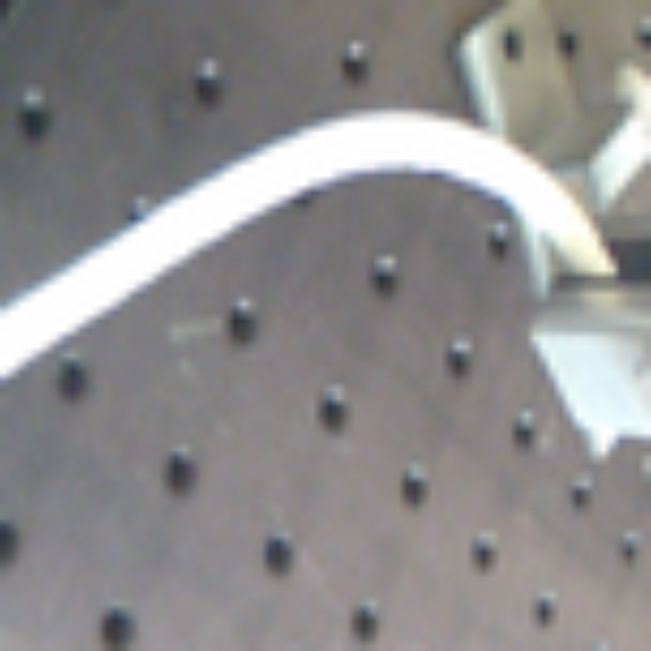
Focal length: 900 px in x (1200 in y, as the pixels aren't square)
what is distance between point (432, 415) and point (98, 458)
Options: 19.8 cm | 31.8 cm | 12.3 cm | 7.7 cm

7.7 cm

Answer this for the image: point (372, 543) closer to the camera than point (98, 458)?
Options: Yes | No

No

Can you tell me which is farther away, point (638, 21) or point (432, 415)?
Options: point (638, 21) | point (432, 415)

point (638, 21)

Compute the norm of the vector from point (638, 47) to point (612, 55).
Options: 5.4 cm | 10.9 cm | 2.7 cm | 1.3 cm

1.3 cm

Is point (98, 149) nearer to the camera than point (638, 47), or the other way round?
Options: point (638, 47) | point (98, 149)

point (98, 149)

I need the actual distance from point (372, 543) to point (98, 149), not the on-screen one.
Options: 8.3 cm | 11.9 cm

8.3 cm

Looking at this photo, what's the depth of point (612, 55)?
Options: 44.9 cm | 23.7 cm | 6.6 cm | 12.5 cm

23.7 cm

